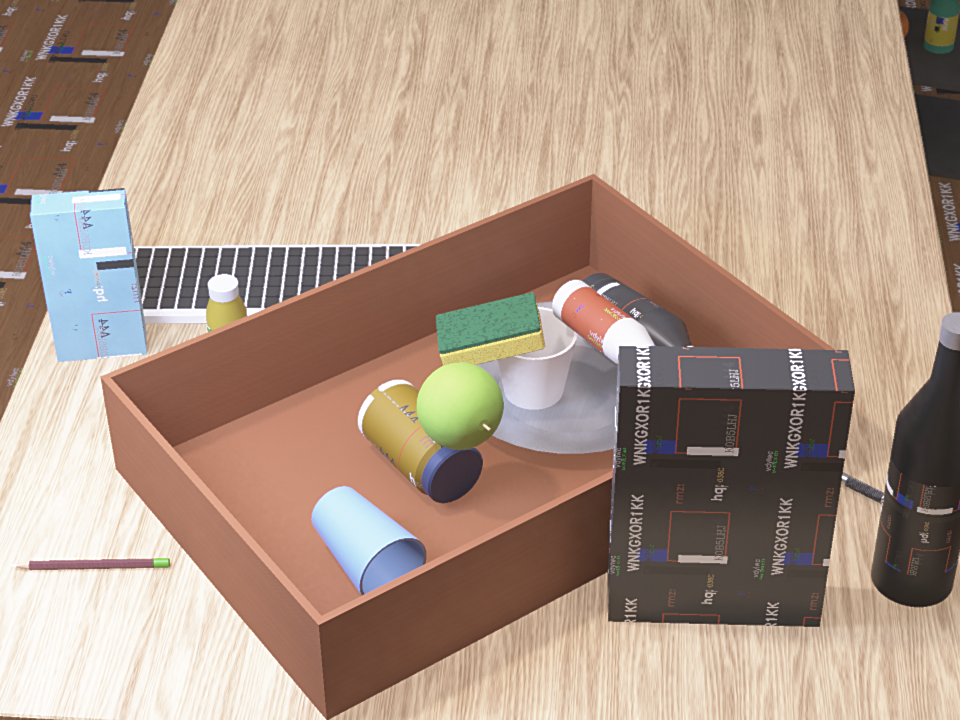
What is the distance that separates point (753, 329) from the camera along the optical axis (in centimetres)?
197.2

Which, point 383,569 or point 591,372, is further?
point 591,372

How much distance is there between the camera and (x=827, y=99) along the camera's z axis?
2.473 m

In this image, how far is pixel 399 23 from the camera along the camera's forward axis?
2634 millimetres

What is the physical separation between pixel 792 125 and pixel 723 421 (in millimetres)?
904

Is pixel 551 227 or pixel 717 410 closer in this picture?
pixel 717 410

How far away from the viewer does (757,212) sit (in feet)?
7.469

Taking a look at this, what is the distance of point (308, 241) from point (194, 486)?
558 millimetres

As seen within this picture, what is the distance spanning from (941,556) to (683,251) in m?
0.453

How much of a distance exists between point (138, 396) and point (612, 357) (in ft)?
1.526

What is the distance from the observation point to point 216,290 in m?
1.968

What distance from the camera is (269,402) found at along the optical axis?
200.3cm

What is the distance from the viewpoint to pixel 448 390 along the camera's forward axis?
179.6cm

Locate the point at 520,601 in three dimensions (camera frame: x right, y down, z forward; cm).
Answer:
(3.7, 21.9, 175.8)

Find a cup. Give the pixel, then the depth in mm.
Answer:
(540, 368), 1943 mm

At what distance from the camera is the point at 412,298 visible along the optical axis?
6.721ft

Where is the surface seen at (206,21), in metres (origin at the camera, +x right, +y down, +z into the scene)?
(-0.373, -0.462, 2.642)

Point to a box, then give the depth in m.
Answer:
(726, 483), 1.654 m

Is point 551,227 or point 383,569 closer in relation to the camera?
point 383,569
